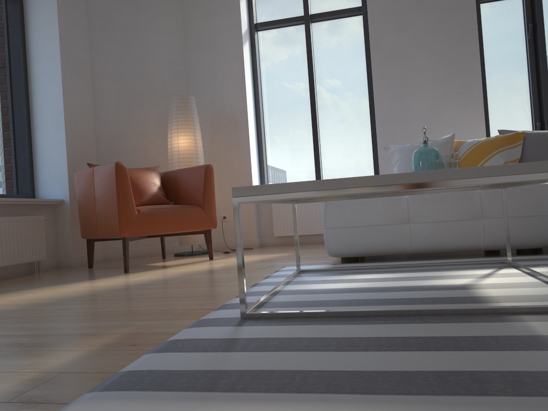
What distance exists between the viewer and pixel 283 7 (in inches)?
211

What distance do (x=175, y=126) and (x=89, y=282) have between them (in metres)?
2.04

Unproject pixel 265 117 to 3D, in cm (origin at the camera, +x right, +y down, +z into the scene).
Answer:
(-10, -100, 541)

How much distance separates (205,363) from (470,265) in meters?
1.74

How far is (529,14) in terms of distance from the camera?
477 centimetres

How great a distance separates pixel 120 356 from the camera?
126cm

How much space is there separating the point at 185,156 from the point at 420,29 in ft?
8.48

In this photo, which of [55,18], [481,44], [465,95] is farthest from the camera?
[481,44]

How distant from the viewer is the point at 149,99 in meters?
4.89

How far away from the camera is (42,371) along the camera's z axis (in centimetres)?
118

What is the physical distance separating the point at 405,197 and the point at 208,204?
1661 mm

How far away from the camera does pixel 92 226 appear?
3660 millimetres

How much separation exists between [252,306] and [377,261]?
1.51 m

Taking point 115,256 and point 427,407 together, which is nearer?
point 427,407

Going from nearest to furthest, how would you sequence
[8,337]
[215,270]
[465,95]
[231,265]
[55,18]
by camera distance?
[8,337] → [215,270] → [231,265] → [55,18] → [465,95]

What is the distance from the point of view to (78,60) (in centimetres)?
442

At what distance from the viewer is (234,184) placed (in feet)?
16.4

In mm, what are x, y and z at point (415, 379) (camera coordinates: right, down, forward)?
(272, 334, 912)

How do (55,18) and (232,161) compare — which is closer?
(55,18)

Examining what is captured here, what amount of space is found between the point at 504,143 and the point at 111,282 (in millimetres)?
2814

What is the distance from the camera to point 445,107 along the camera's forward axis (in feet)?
14.9

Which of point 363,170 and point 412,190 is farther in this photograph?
point 363,170

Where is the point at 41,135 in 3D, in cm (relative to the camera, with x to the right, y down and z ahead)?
(-206, -62, 420)
